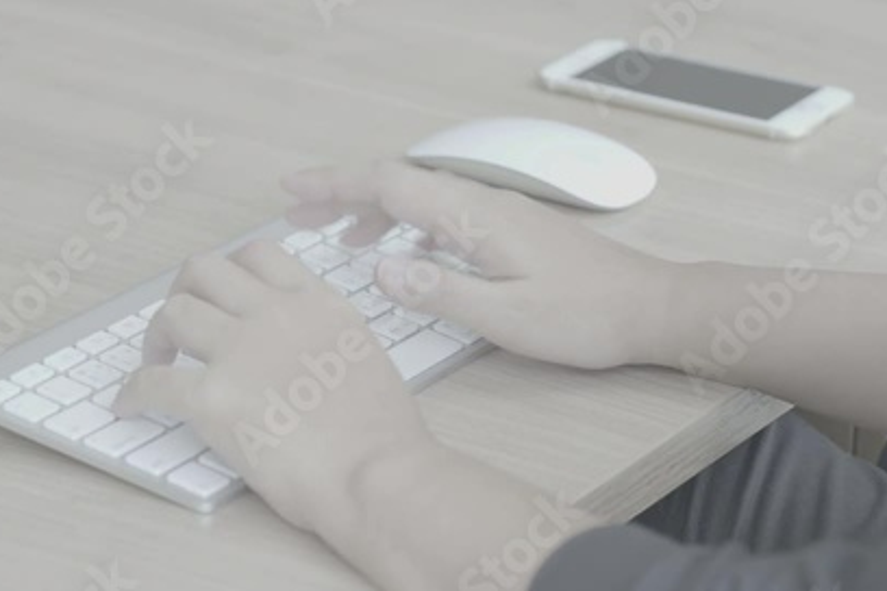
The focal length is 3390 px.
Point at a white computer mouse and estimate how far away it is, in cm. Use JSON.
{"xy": [542, 161], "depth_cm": 143.8}
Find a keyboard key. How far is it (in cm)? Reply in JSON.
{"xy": [122, 435], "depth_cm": 124.3}
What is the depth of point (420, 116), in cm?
153.9
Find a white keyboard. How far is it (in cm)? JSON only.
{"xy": [111, 350], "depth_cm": 130.0}
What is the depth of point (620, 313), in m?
1.329
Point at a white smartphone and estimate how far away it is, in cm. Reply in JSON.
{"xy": [694, 90], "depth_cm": 155.3}
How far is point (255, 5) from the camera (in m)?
1.668
